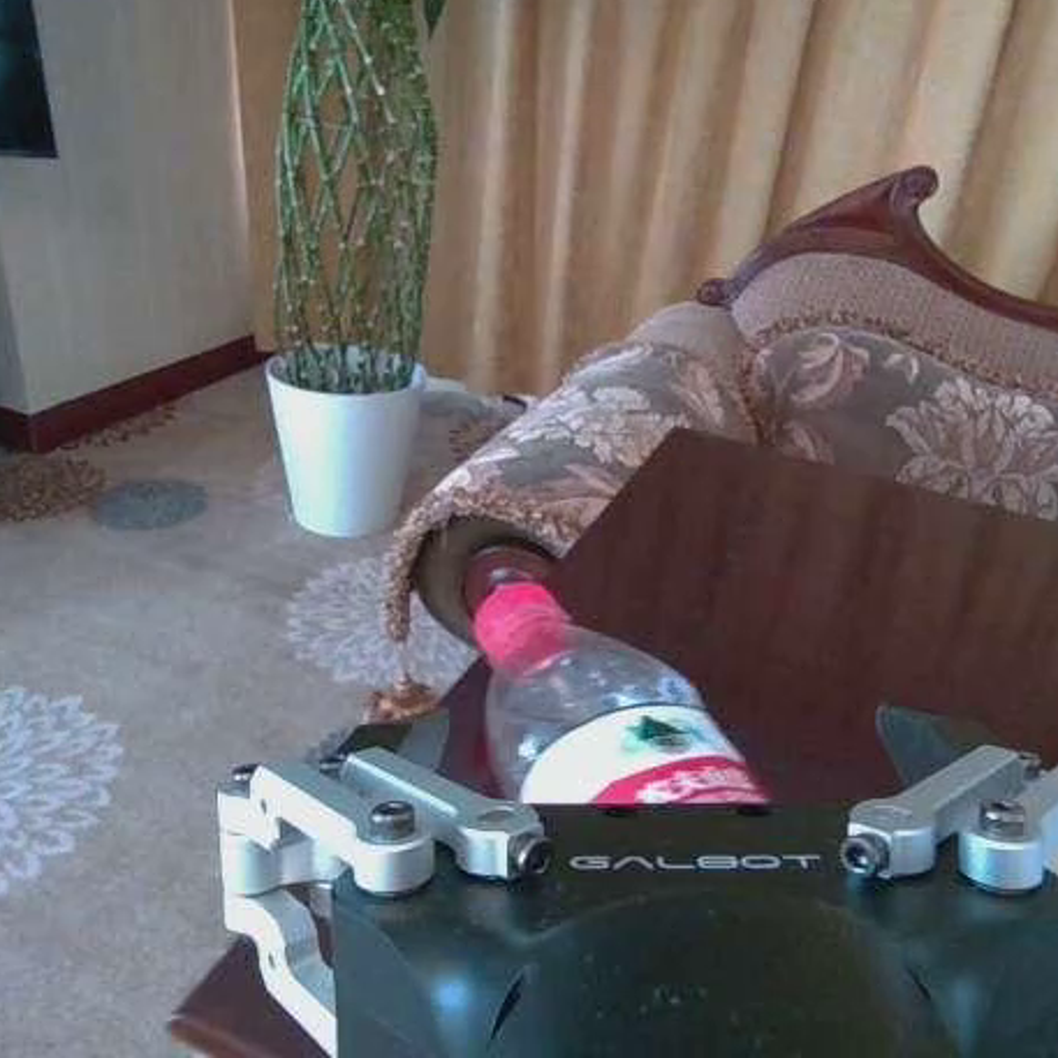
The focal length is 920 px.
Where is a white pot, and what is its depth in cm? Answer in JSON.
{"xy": [346, 443], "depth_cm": 188.8}
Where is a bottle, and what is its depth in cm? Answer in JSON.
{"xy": [593, 721], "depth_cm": 27.0}
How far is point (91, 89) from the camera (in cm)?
205.3
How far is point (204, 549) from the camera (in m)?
1.888
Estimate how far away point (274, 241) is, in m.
2.604
